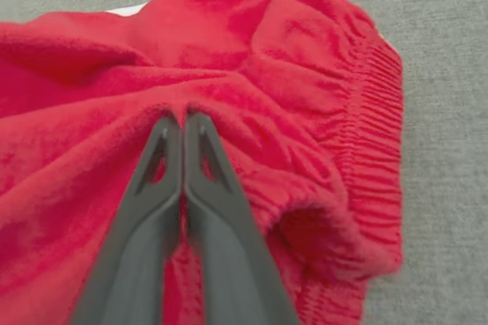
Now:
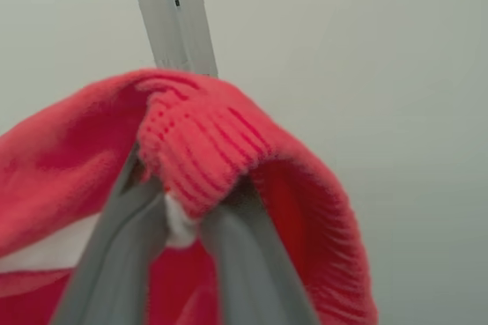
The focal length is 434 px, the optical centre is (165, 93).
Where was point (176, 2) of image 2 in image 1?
out of view
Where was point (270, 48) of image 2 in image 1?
out of view
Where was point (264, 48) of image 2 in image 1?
out of view
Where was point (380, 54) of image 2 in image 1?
out of view
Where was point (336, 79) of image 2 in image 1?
out of view
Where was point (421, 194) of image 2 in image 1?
out of view
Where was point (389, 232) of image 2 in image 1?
out of view
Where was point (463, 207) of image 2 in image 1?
out of view
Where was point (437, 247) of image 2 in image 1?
out of view
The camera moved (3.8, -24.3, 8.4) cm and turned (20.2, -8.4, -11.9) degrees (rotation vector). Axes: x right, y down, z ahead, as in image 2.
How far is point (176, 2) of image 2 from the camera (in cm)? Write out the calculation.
Same point in image 1: out of view, so can't triangulate
Depth by eye ≈ 47.5 cm
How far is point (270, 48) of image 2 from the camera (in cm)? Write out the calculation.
Same point in image 1: out of view, so can't triangulate
Depth by eye ≈ 45.1 cm
